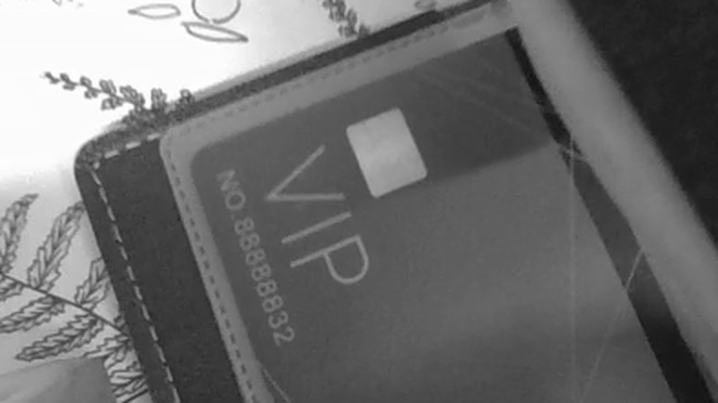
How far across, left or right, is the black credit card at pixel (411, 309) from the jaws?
0.3 in left.

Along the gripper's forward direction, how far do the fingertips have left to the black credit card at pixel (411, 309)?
0.3 in.

